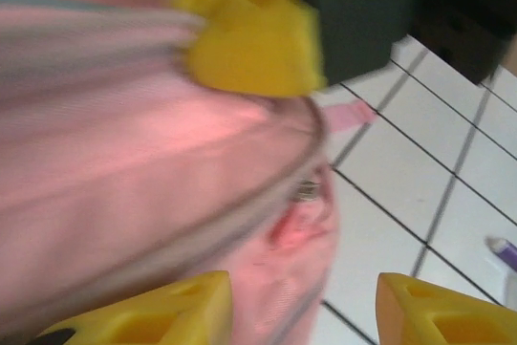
| Euclidean distance to the bag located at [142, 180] from fingertips | 52 mm |
